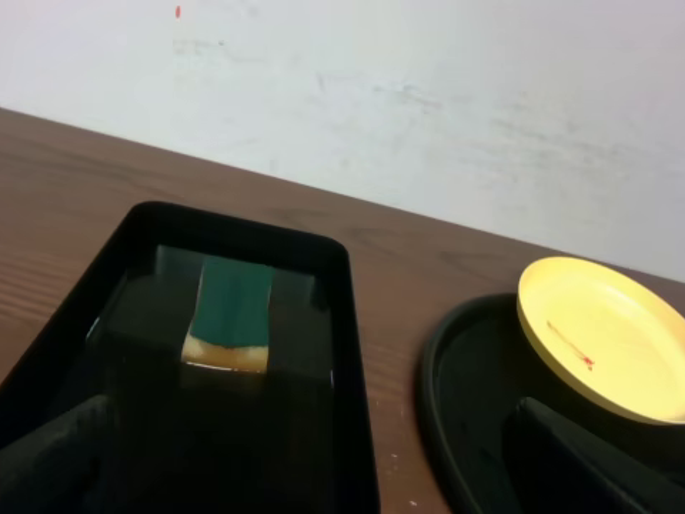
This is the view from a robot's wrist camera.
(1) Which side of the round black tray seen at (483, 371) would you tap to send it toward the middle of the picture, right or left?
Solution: right
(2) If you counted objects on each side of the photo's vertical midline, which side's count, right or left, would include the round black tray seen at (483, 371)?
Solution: right
